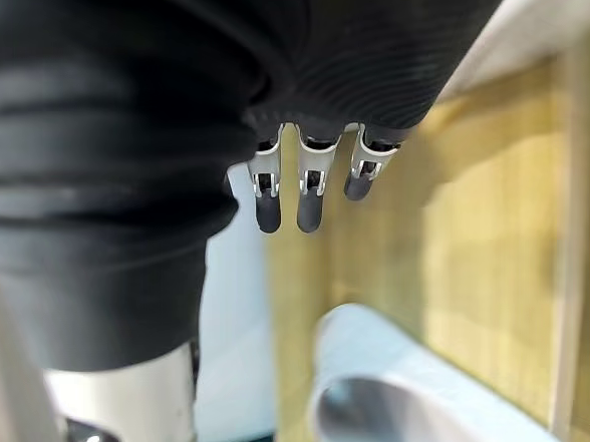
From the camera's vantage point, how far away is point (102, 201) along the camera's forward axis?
4.3 cm

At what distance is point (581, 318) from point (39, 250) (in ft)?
0.66

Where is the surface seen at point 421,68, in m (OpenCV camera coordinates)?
(0.027, -0.032, 0.065)

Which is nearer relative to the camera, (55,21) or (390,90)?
(55,21)

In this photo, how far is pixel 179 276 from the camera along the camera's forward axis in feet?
0.18

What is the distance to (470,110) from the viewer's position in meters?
0.16

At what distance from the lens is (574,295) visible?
0.13 metres

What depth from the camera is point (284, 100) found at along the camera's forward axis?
6.7cm

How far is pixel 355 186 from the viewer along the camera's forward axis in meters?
0.15

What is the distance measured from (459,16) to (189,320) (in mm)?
74

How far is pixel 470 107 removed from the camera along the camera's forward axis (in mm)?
158

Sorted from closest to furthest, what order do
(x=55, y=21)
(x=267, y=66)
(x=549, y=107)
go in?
(x=55, y=21) < (x=267, y=66) < (x=549, y=107)

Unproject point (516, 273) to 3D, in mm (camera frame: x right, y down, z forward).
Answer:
(106, 25, 145)

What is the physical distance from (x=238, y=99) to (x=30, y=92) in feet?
0.09

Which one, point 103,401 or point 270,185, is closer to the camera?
point 103,401

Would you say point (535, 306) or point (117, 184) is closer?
point (117, 184)

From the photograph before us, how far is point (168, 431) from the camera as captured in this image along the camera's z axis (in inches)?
2.29

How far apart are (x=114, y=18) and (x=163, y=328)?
0.154 feet

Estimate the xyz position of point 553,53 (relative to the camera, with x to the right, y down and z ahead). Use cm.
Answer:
(10.6, -6.8, 12.5)

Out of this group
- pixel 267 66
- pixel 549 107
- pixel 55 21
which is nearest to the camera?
pixel 55 21

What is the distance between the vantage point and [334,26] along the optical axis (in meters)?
0.05

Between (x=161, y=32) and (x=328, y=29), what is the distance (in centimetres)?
2.6

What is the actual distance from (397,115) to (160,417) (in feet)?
0.29
